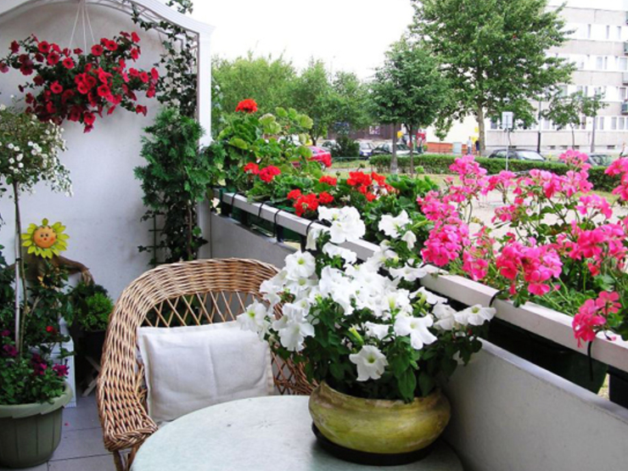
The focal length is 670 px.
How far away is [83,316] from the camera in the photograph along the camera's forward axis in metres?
3.34

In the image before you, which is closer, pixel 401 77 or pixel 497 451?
pixel 497 451

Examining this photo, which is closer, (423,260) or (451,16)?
(423,260)

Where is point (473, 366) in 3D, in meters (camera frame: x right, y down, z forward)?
(0.31, 0.25, 1.29)

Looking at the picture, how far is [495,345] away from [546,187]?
33 cm

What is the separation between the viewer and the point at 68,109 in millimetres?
3298

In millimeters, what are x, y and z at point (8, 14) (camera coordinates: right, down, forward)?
(-1440, -1043, 3172)

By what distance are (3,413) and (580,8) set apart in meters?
6.46

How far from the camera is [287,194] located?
2949 millimetres

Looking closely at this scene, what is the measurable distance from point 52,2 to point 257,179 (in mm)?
1336

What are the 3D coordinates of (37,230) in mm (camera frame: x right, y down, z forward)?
(-1328, -24, 3228)

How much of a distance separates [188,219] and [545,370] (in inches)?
103

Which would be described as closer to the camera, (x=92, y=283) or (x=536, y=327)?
(x=536, y=327)

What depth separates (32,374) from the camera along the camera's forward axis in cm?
258

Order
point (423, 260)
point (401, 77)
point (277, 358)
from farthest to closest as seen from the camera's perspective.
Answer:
point (401, 77) → point (277, 358) → point (423, 260)

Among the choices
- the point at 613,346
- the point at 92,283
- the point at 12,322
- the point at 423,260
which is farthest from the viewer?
the point at 92,283

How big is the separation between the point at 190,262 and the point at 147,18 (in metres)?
1.90

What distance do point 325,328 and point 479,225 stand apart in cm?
55

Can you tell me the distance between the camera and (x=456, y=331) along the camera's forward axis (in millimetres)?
1207

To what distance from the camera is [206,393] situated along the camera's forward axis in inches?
73.8

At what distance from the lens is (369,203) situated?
230 cm

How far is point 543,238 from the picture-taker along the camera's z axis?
140 cm

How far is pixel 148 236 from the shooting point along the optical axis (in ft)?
12.2
